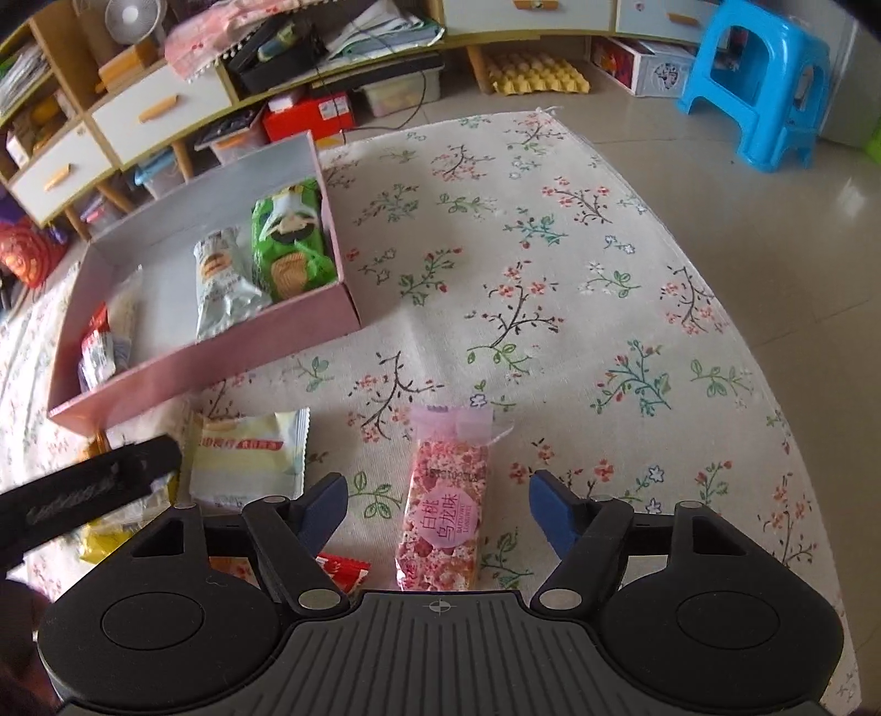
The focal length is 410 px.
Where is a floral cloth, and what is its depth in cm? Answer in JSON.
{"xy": [512, 277], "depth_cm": 23.8}
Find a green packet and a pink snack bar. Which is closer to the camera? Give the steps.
Green packet: at (292, 262), depth ~ 21.7 cm
Pink snack bar: at (439, 545), depth ~ 15.6 cm
Compare the depths: 15.6 < 21.7
Closer to the camera: pink snack bar
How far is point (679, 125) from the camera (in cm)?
79.8
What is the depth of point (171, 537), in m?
0.071
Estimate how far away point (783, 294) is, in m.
0.561
